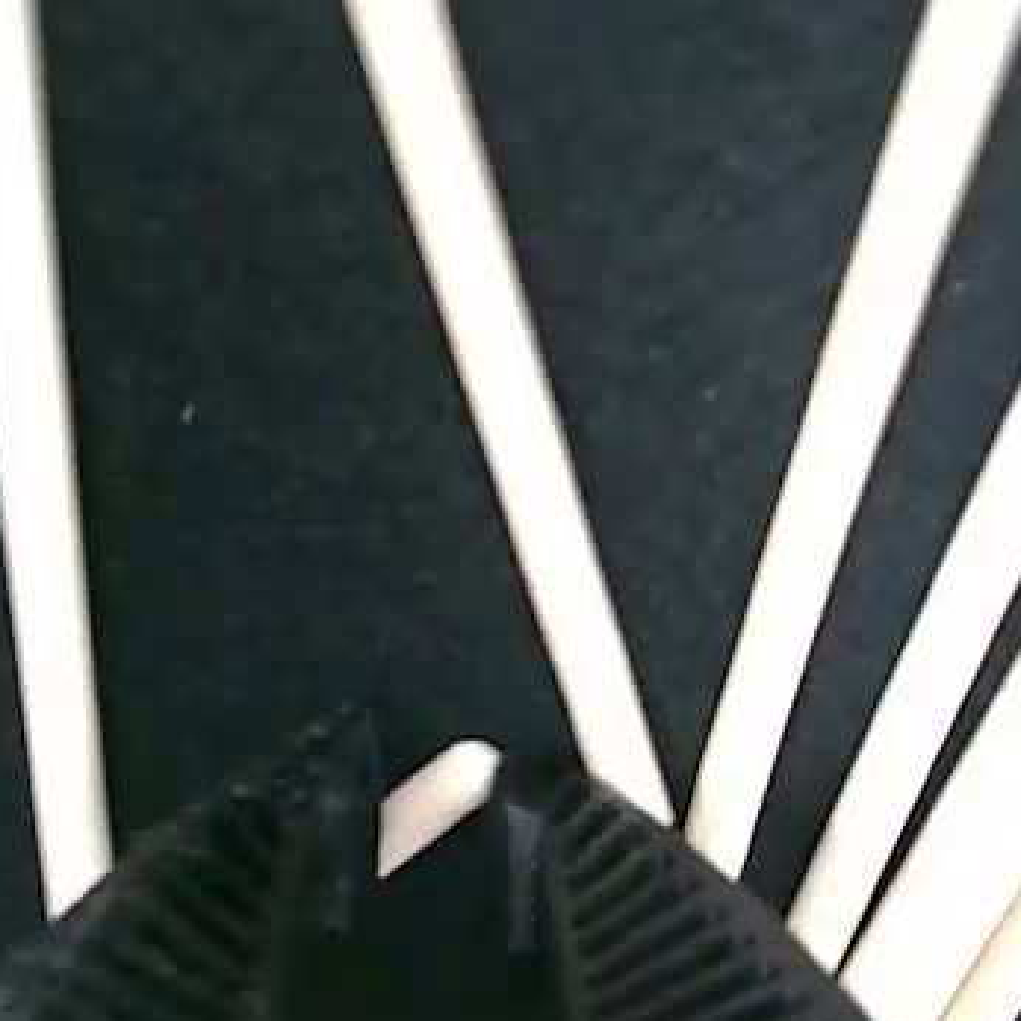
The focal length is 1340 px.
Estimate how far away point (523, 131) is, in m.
0.10
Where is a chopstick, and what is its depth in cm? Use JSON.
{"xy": [441, 795], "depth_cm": 12.1}
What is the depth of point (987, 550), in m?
0.11
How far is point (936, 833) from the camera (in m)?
0.12
